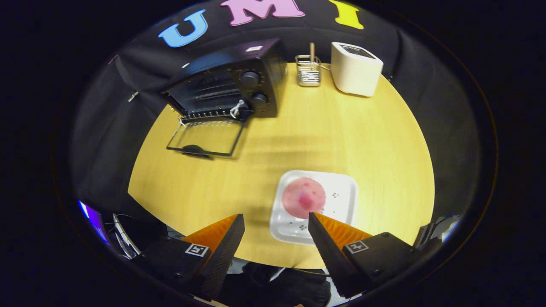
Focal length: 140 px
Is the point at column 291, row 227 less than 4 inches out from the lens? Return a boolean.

false

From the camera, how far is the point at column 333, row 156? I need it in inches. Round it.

The camera is 11 inches from the point at column 333, row 156.

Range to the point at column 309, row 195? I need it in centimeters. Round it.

Somewhere near 25 centimeters.

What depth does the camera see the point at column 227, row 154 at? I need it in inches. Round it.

That's 12 inches.

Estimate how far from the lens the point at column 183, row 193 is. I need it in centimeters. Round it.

The camera is 32 centimeters from the point at column 183, row 193.

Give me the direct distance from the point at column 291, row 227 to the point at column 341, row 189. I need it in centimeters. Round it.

It's about 13 centimeters.

